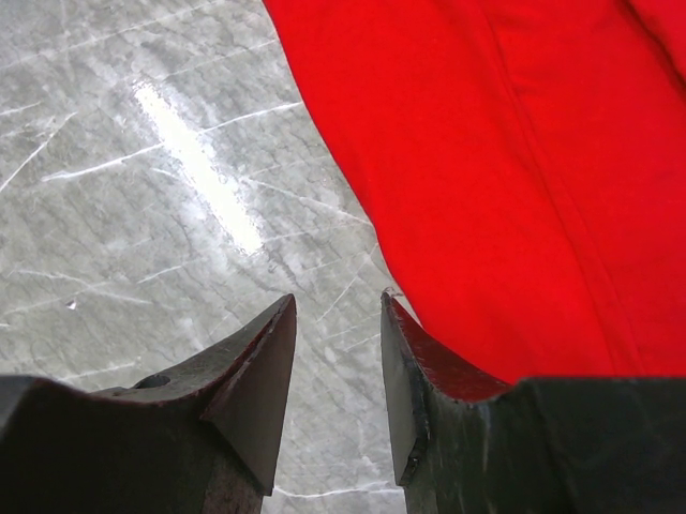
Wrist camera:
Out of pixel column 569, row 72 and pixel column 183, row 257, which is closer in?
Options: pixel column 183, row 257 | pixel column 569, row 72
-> pixel column 569, row 72
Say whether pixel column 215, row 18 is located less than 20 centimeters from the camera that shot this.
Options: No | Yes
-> No
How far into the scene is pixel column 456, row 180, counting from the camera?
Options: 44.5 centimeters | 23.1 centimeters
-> 23.1 centimeters
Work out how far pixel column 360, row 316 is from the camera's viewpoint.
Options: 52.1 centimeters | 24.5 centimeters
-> 24.5 centimeters
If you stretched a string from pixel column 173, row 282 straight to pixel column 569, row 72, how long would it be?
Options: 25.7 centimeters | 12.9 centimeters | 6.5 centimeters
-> 25.7 centimeters
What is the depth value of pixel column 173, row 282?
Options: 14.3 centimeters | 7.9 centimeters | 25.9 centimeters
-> 25.9 centimeters
